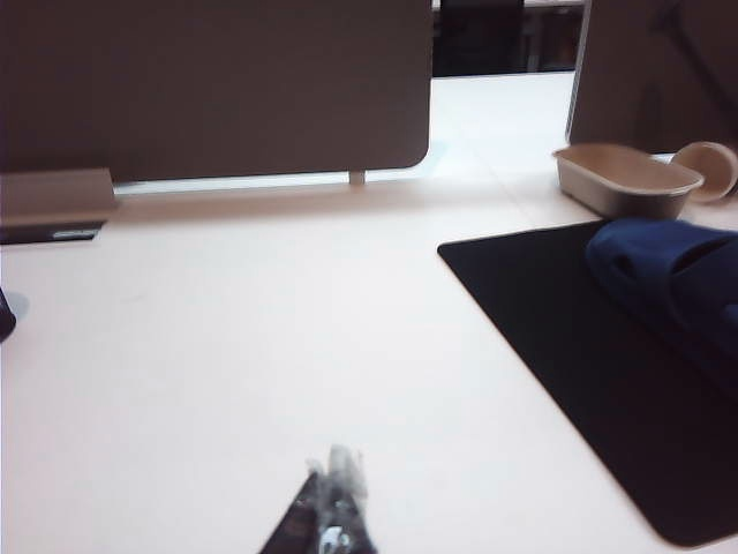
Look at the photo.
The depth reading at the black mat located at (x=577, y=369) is 0.40 meters.
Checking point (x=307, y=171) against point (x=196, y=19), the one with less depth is point (x=196, y=19).
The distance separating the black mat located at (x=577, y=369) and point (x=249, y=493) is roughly 0.25 meters.
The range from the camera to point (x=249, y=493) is 0.32 meters.
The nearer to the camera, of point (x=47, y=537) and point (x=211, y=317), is point (x=47, y=537).
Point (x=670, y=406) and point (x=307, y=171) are 0.53 meters apart.
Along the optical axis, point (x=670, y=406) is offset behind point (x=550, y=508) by 0.06 meters.
